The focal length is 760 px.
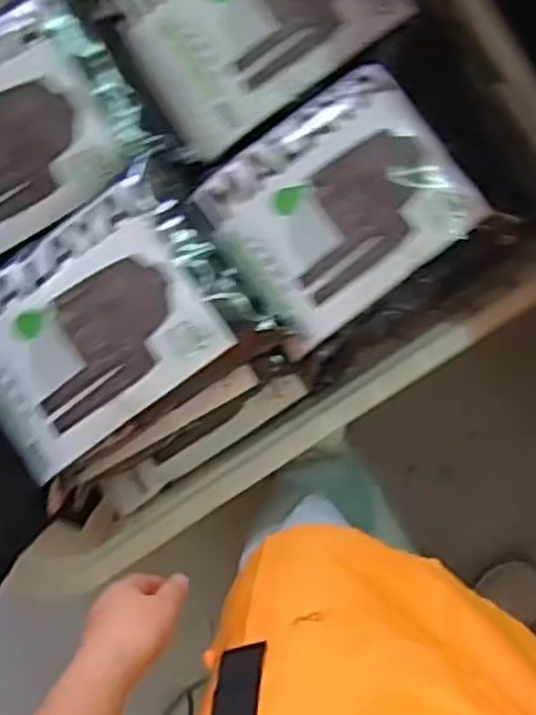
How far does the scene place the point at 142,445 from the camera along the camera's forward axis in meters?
0.83

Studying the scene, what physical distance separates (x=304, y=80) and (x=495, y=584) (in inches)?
32.47

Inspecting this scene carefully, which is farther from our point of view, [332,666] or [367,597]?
[367,597]

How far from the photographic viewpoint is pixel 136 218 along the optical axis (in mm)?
768

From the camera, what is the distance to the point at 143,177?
0.78 m

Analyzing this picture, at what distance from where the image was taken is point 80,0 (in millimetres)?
815

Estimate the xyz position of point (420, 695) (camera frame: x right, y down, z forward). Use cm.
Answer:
(9.8, 21.4, 49.2)

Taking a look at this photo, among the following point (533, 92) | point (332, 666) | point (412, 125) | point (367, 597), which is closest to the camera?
point (332, 666)

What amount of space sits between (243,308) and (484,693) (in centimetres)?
41.0

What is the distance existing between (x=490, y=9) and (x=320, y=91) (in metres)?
0.23

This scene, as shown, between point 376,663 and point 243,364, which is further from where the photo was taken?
point 243,364

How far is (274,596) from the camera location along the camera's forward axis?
2.075 feet

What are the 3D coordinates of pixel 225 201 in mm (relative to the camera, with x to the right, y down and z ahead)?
(-44, -165, 798)

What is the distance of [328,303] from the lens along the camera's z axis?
776 millimetres

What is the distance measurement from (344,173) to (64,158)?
287mm

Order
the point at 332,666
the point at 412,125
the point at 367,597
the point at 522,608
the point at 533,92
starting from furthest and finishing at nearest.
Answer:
the point at 522,608, the point at 533,92, the point at 412,125, the point at 367,597, the point at 332,666

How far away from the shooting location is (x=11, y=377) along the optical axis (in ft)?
2.55

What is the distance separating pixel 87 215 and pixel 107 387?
178 millimetres

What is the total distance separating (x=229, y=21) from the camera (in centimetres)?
78.2

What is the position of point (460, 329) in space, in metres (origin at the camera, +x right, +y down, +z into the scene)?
(0.216, -0.032, 0.838)

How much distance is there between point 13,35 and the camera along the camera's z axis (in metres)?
0.78

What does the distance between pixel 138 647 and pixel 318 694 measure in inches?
4.66
